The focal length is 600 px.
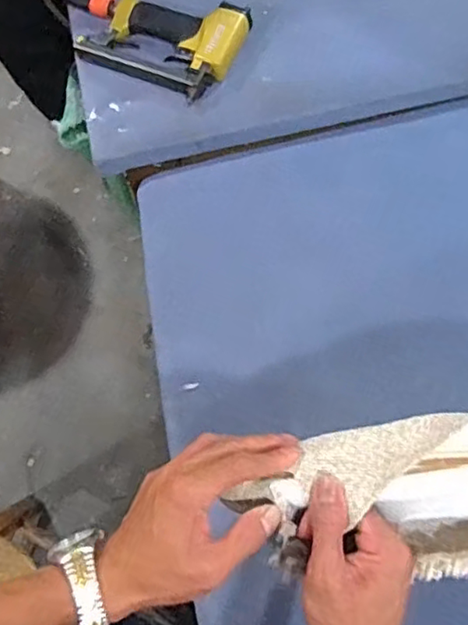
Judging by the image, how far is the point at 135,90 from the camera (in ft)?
2.393

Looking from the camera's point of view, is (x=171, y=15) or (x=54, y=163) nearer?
(x=171, y=15)

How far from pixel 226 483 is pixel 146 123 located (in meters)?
0.464

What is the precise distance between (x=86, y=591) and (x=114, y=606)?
21mm

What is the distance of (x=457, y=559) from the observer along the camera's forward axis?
1.520ft

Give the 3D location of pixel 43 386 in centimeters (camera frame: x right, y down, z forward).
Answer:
(-45.5, 17.2, 144.1)

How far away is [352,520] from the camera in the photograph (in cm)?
43.9

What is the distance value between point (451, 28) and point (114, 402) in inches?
40.23

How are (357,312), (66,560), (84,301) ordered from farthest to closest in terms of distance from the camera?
(84,301), (357,312), (66,560)

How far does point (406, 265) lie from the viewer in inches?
27.26

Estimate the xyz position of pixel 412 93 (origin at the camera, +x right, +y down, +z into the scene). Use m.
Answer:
(0.226, -0.278, 0.754)

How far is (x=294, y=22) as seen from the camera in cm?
75.4

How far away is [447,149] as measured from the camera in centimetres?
74.3

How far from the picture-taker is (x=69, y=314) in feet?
4.852

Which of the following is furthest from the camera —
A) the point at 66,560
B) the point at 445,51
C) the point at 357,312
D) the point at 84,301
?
the point at 84,301

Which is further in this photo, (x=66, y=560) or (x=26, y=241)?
(x=26, y=241)

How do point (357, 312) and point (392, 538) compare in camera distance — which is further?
point (357, 312)

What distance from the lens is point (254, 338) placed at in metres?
0.686

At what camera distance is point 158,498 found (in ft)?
1.405

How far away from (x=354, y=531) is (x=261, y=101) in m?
0.504

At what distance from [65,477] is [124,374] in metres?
0.255

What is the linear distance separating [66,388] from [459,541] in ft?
3.618

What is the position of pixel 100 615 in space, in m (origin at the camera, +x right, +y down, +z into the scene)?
(-0.087, 0.192, 0.410)
